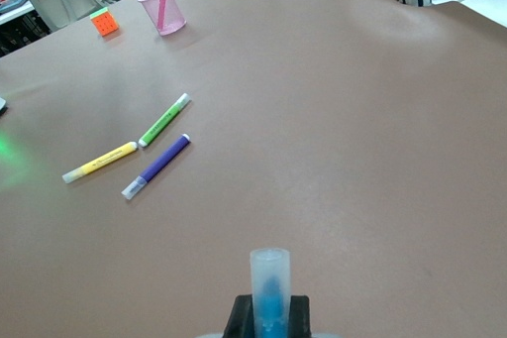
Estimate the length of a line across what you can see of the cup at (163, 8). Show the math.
Physical size ~ 7.8 cm
Edge pixels: (150, 17), (175, 1)
Size in pixels = sqrt((175 - 150)**2 + (17 - 1)**2) = 30 px
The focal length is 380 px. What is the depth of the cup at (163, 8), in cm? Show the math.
Distance from the camera = focal length * physical size / size in pixels = 380 * 7.8 / 30 = 98.8 cm
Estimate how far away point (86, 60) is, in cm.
110.1
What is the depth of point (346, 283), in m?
0.351
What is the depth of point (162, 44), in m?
0.994
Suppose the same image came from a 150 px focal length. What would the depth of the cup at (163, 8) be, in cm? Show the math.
Distance from the camera = focal length * physical size / size in pixels = 150 * 7.8 / 30 = 39.0 cm
